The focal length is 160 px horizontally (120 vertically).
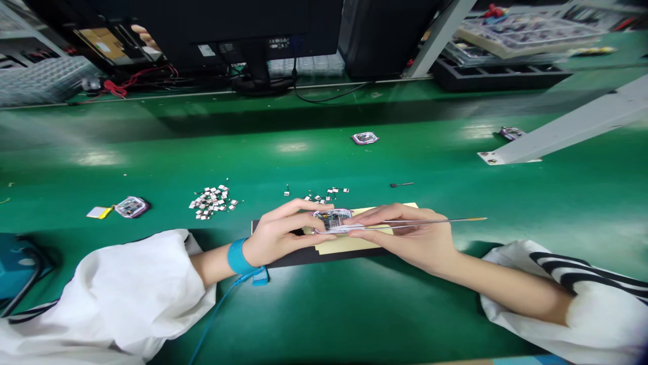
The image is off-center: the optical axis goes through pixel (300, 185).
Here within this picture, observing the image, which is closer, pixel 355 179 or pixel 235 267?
pixel 235 267

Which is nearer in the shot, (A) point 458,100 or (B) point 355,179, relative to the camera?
(B) point 355,179

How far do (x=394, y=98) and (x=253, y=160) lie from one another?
0.544 m

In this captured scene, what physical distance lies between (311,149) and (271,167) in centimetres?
10.2

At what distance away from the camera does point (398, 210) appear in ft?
0.471

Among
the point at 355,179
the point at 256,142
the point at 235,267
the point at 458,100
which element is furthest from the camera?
the point at 458,100

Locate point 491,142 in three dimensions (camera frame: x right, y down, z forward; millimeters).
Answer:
(407, -122, 335)

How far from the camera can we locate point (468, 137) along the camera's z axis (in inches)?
14.25

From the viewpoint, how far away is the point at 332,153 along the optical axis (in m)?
0.331

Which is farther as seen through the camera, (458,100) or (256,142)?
(458,100)

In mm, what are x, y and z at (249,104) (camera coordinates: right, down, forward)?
(-167, -348, 511)

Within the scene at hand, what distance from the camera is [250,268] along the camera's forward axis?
0.612ft

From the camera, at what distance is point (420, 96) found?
484 millimetres

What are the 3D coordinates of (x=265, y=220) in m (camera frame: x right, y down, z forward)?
(-0.038, 0.049, 0.170)

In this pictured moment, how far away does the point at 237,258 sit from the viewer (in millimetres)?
181

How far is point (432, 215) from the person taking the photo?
0.141m

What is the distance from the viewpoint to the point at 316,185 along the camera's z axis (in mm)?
278

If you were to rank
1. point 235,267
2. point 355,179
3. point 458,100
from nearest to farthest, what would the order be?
point 235,267
point 355,179
point 458,100

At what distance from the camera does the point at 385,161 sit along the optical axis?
0.310 meters

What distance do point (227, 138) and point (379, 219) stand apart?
1.357ft

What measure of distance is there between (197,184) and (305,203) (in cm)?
23.1

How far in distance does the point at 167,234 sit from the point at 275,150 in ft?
0.856

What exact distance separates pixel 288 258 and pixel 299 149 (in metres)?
0.273
